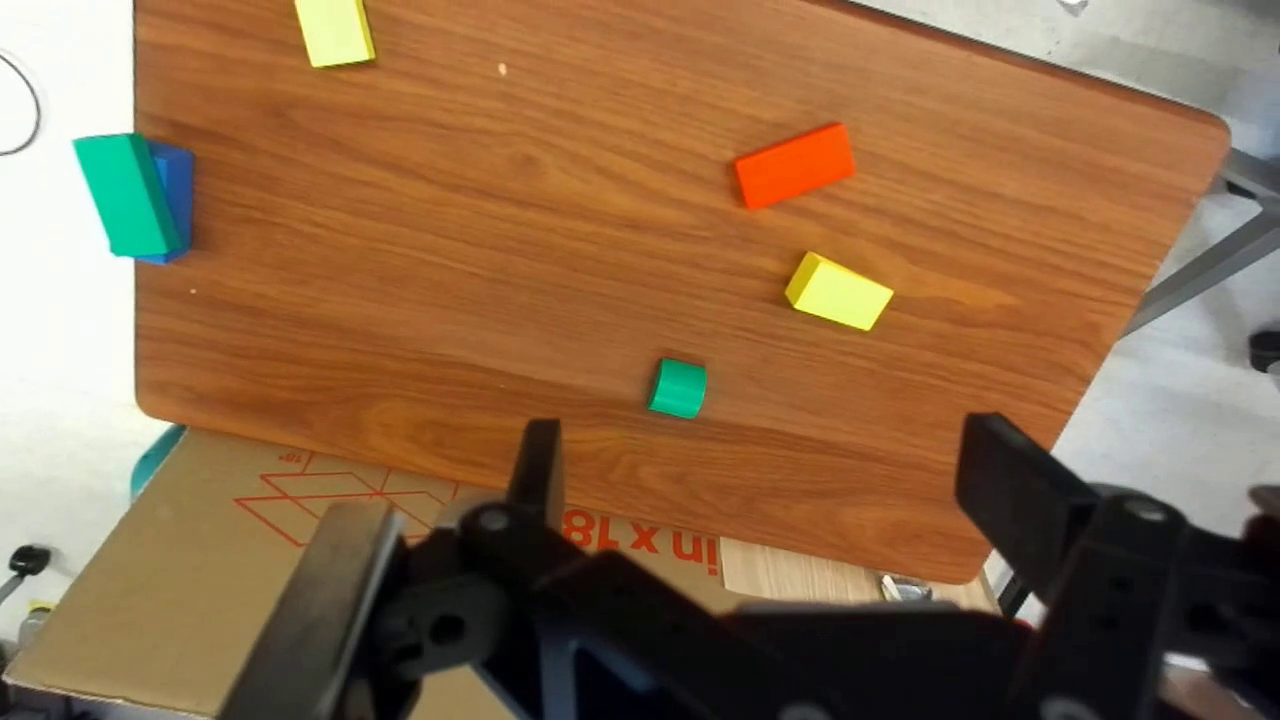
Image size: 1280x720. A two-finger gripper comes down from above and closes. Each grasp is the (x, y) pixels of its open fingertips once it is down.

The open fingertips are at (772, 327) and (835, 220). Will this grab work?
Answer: Yes

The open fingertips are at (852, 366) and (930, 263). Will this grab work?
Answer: No

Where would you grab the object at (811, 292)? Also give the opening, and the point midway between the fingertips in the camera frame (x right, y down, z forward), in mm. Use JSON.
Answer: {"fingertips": [[816, 327], [862, 253]], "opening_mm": 52, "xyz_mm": [121, -42, 443]}

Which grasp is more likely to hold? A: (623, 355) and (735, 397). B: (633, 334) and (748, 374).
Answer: A

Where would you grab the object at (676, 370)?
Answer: [[638, 375], [716, 391]]

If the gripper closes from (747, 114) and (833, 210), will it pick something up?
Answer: Yes

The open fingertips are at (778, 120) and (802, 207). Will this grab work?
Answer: Yes

